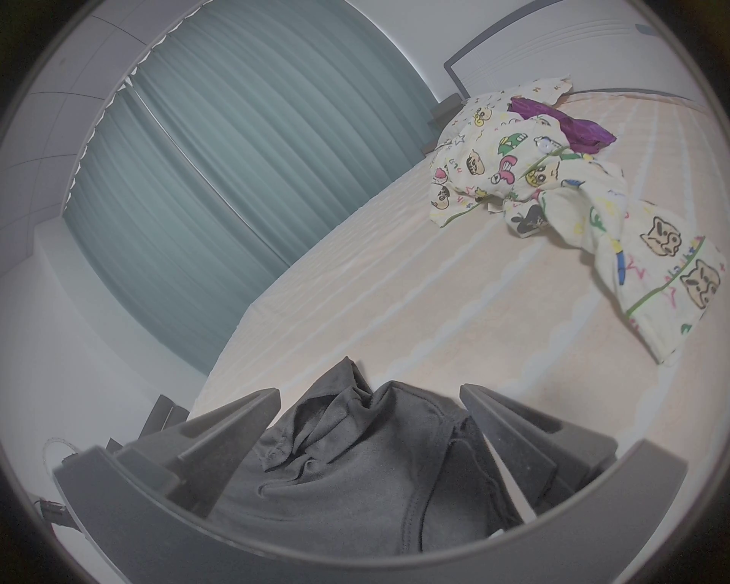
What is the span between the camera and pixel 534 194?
0.144 metres

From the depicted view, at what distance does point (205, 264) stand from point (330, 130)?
1.357 metres

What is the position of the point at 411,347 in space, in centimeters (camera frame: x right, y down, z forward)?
(4.5, 5.3, 18.3)

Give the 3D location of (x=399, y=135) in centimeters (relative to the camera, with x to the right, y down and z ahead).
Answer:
(25.7, -115.4, 119.9)

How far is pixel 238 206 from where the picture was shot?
3.844 ft

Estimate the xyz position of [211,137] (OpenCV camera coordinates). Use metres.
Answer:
(-1.051, -1.063, 0.901)

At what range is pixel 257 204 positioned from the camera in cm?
119.9

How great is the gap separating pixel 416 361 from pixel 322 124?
1.517m

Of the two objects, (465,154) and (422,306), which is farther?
(465,154)

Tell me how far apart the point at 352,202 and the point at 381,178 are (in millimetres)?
277

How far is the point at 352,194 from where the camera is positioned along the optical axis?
1312 millimetres

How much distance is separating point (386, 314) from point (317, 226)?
1.271 m

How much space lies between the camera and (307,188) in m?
1.231

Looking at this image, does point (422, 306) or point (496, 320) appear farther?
point (422, 306)

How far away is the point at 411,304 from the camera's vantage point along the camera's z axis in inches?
8.89

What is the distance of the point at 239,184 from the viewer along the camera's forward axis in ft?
3.641

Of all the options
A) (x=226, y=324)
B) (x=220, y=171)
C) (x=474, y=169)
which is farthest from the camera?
(x=226, y=324)

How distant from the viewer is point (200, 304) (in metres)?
1.413

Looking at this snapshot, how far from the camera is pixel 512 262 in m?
0.168

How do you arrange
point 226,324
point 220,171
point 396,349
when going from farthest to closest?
point 226,324 > point 220,171 > point 396,349

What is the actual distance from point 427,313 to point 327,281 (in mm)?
314

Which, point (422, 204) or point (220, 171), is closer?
point (422, 204)

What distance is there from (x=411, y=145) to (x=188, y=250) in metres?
1.906
